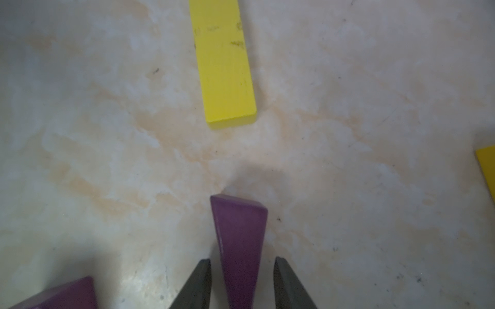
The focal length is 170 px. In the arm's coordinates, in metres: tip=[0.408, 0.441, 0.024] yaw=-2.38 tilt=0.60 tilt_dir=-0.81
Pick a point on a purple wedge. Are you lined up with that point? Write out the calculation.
Purple wedge: pixel (240, 234)
Spot straight below the gripper: (245, 263)
Error right in the image ≈ -0.002 m
Error up in the image ≈ 0.020 m
Image right, in the arm's axes = (cos(yaw), sin(yaw)) = (cos(-2.38), sin(-2.38)) = (-0.724, -0.690)
Image up, in the arm's axes = (-sin(yaw), cos(yaw)) = (0.690, -0.724)
Move = error right * image right + error up * image up = -0.002 * (-0.724, -0.690) + 0.020 * (0.690, -0.724) = (0.015, -0.013) m
Goal = tip + move = (0.408, 0.441) + (0.015, -0.013) = (0.423, 0.428) m
Length of the move = sqrt(0.015^2 + (-0.013)^2) = 0.01985 m
Lined up (within 0.02 m)? 0.01985 < 0.02, so yes
